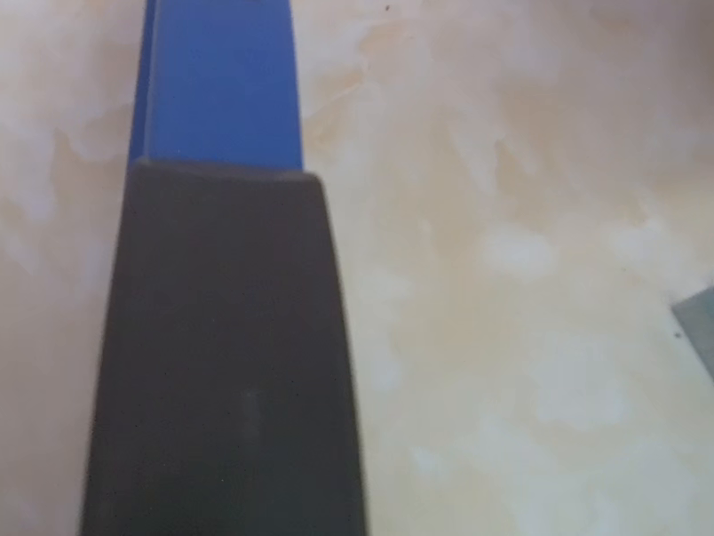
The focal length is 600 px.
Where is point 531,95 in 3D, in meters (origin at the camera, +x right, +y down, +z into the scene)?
(0.043, -0.042, 0.175)

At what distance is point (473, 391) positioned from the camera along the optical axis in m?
0.148

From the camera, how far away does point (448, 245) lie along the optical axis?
15.6 cm

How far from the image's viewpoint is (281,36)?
0.099 m

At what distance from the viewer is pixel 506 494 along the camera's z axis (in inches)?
5.67

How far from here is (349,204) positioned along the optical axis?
150 mm

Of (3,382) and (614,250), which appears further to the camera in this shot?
(614,250)

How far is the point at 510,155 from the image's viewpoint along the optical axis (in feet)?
0.551

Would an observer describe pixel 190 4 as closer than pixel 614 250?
Yes

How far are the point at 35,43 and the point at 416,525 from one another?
0.140m

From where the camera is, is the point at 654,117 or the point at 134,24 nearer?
the point at 134,24

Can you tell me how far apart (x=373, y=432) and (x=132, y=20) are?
0.112 meters

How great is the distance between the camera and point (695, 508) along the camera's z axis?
15.7 centimetres

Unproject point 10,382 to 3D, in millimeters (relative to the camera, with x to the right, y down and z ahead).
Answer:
(-74, 24, 115)

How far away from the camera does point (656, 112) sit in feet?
0.607

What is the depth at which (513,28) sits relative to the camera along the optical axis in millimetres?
179

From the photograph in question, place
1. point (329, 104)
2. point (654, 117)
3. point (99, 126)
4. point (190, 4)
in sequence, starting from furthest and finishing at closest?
1. point (654, 117)
2. point (329, 104)
3. point (99, 126)
4. point (190, 4)

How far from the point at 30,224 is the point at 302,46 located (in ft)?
0.269

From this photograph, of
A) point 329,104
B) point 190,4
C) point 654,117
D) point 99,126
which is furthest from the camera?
point 654,117

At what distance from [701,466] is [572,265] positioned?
0.049 meters

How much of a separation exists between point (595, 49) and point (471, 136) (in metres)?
0.046

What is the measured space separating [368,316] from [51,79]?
3.73 inches

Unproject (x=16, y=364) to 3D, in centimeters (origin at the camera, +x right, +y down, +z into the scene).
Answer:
(-7.4, 2.0, 11.6)
